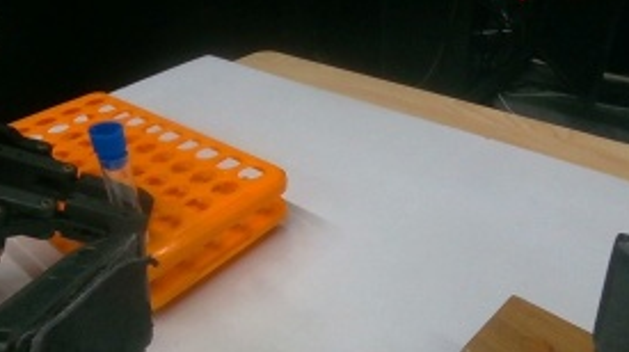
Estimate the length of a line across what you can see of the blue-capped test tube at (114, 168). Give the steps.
Real span ≈ 4.3 cm
Edges: (104, 121), (123, 206)
Apparent span = sqrt((123 - 104)^2 + (206 - 121)^2) = 87 px
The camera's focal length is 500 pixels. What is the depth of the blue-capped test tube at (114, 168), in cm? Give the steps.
Distance from the camera = focal length * real span / apparent span = 500 * 4.3 / 87 = 24.7 cm
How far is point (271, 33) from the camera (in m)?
1.618
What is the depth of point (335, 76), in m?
0.613
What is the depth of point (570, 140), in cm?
46.2
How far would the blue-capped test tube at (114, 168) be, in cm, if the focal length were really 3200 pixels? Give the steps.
Distance from the camera = focal length * real span / apparent span = 3200 * 4.3 / 87 = 158.2 cm
